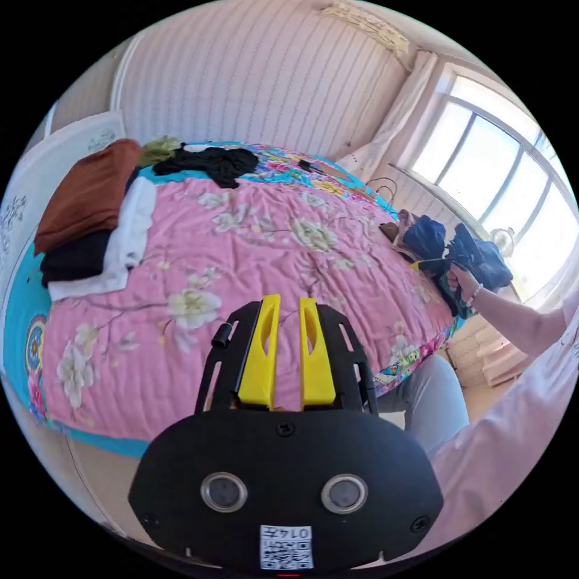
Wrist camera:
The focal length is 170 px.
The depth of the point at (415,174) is 1.42m.
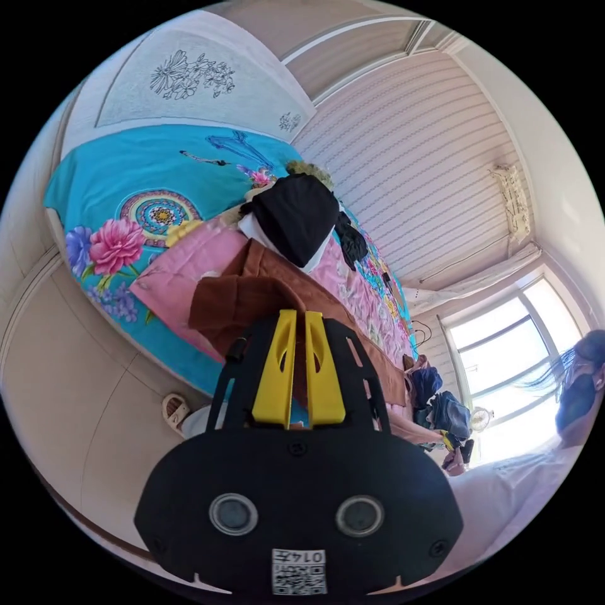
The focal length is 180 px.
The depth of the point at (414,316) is 2.44m.
